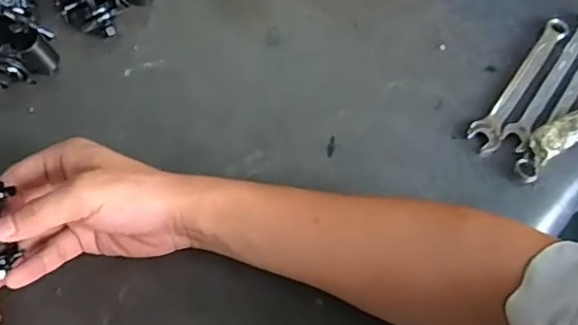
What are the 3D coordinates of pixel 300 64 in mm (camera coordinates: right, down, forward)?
(10, -86, 507)

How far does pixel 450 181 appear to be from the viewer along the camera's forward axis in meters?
0.48

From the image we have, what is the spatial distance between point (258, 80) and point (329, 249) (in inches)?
6.98

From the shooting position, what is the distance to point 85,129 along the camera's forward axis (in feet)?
1.53

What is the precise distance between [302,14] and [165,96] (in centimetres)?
14.8

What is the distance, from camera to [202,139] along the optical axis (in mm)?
475

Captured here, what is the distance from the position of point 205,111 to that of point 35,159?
148 mm

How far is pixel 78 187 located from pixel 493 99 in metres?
0.35

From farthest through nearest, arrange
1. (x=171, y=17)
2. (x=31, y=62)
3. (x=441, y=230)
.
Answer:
(x=171, y=17)
(x=31, y=62)
(x=441, y=230)

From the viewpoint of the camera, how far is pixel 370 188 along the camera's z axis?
471 millimetres

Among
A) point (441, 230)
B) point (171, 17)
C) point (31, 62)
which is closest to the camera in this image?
point (441, 230)

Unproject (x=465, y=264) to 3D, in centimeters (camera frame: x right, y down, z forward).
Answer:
(11.2, 6.4, 37.5)

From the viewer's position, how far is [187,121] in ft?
1.58

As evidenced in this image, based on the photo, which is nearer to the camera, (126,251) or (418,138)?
(126,251)

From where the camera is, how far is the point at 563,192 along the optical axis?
47.6 centimetres

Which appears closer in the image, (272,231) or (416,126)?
(272,231)

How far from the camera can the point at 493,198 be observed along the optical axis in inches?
18.74

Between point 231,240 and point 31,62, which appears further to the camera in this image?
point 31,62

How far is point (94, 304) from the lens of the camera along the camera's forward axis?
413 mm

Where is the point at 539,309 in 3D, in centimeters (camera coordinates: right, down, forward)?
(14.8, 8.7, 35.5)

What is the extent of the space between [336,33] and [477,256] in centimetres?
24.2

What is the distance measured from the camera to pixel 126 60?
49.4 cm

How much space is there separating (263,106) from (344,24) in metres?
0.11
